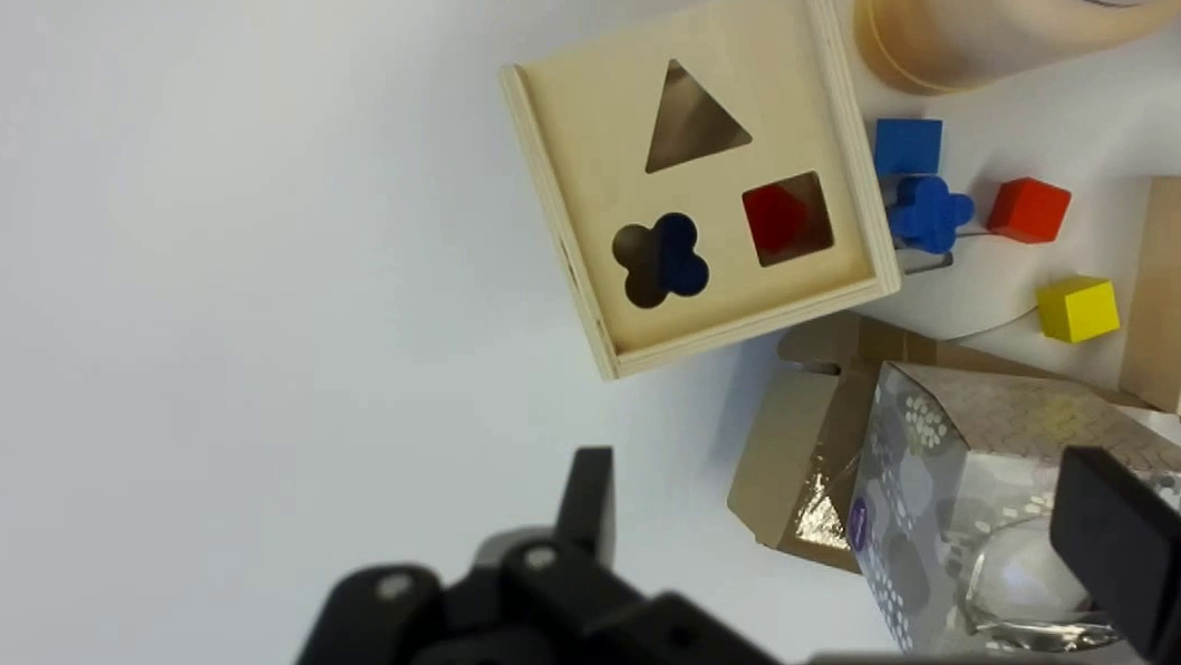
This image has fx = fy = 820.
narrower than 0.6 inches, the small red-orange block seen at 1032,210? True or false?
False.
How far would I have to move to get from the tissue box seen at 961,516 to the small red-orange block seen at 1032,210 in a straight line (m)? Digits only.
0.221
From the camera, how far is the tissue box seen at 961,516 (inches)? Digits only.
12.7
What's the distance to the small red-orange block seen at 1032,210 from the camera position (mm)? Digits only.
459
